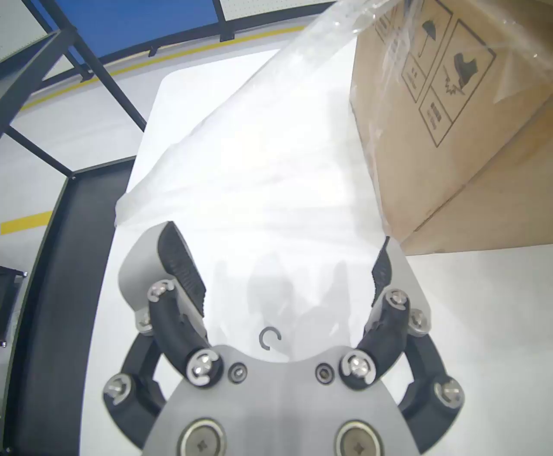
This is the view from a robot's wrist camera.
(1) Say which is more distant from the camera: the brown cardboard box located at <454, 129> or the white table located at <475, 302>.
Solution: The white table.
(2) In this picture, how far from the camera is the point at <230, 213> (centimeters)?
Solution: 23.4 cm.
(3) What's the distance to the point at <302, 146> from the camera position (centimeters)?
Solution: 25.7 cm.
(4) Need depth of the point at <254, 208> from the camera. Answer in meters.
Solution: 0.232 m.
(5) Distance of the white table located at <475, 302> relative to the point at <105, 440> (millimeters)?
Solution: 336 mm.
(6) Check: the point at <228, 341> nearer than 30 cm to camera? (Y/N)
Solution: Y.
